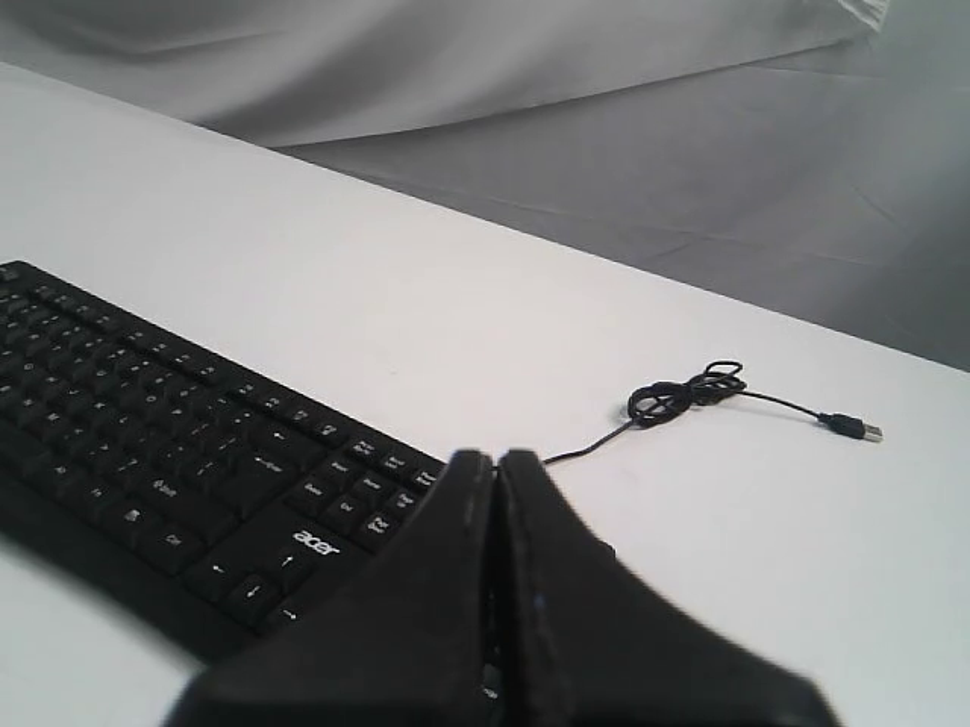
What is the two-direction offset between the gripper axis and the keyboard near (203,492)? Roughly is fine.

You'd move 13 centimeters left and 11 centimeters down.

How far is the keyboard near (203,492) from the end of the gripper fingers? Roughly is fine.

I estimate 26 centimeters.

